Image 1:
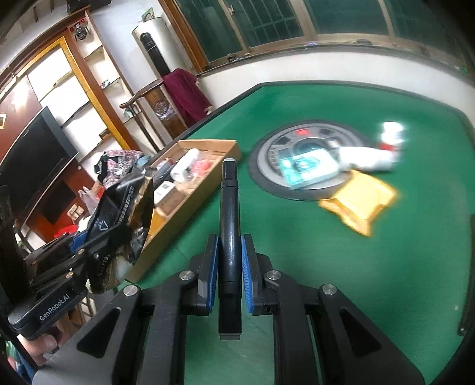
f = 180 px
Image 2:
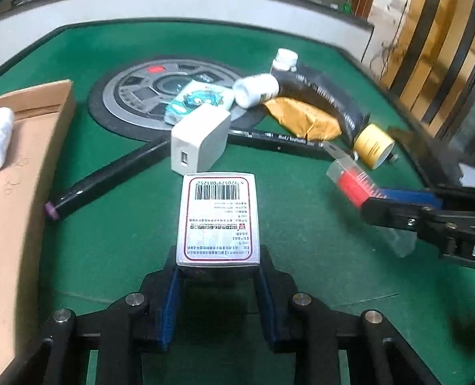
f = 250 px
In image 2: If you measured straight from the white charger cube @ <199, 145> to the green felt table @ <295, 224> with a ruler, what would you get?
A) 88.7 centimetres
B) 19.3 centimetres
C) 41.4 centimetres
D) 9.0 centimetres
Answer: D
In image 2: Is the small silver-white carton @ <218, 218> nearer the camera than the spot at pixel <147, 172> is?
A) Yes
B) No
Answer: A
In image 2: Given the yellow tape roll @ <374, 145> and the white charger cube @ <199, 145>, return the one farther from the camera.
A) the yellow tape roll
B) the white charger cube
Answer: A
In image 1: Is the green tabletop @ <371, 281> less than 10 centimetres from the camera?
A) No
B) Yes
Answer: A
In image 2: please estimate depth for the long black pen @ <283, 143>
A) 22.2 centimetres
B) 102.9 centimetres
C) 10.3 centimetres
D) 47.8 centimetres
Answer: A
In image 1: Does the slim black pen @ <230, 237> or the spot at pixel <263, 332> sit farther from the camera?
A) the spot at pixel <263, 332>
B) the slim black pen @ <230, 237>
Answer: A
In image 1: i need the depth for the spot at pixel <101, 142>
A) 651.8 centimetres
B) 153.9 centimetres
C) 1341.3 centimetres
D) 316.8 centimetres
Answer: B
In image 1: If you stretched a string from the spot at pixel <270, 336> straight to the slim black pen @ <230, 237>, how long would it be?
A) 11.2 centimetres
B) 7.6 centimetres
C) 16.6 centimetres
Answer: A
